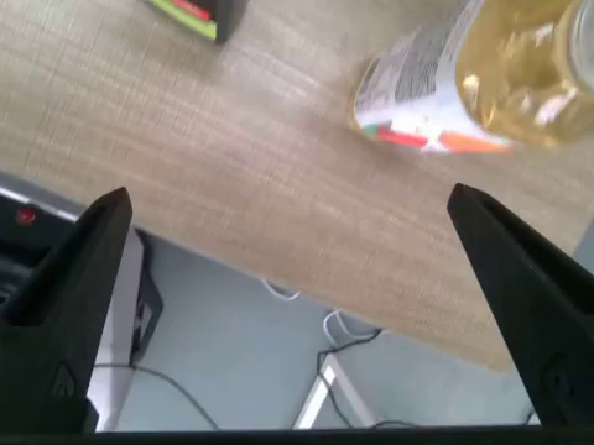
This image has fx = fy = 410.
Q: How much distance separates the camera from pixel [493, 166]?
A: 30.8 cm
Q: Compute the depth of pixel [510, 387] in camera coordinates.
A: 130.0 cm
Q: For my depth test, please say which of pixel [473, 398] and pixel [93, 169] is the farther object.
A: pixel [473, 398]
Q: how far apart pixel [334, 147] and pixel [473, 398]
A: 124.3 cm
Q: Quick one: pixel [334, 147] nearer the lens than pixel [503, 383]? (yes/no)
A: yes
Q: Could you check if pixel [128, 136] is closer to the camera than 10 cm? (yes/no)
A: no
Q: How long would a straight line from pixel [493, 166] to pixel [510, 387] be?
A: 124.1 cm
